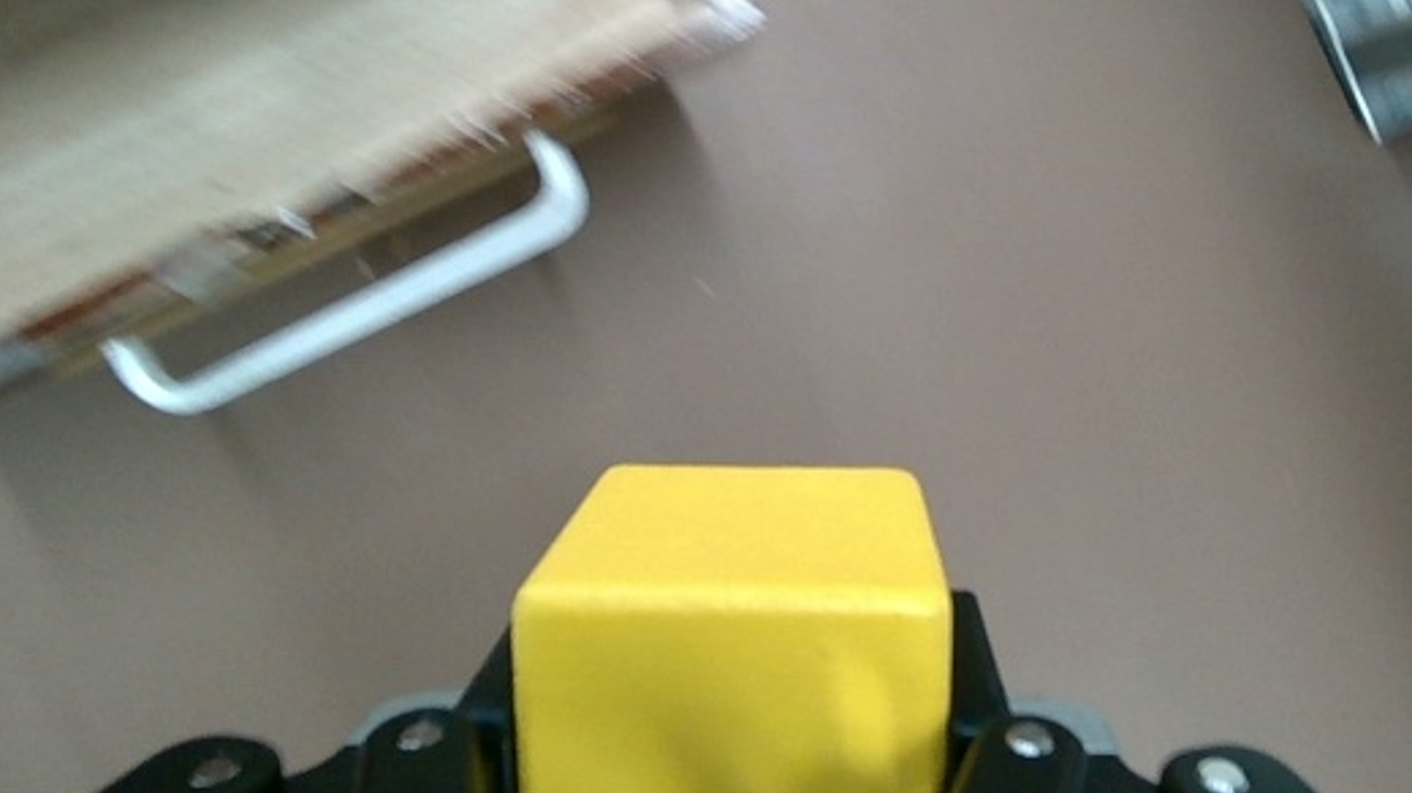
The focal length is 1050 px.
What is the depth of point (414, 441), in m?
0.514
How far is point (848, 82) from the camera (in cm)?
54.9
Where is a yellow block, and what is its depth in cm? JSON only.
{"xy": [734, 628], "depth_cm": 12.0}
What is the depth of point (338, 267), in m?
0.508
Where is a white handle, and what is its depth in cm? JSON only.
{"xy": [536, 226], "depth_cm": 39.0}
